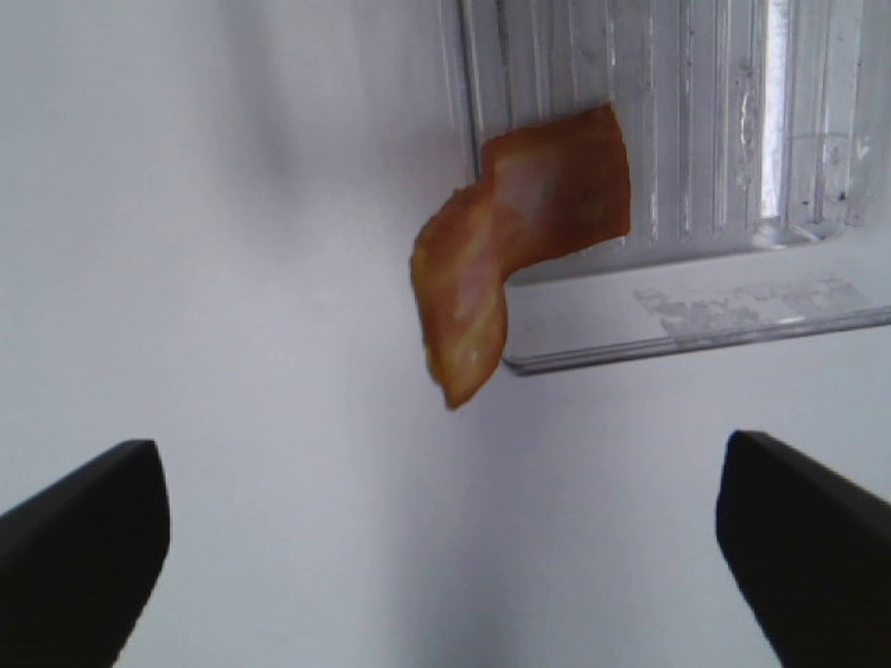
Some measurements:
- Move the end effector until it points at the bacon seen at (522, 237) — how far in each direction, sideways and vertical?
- Jog 0.028 meters right and 0.014 meters up.
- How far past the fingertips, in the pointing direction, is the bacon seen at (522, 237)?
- About 0.113 meters.
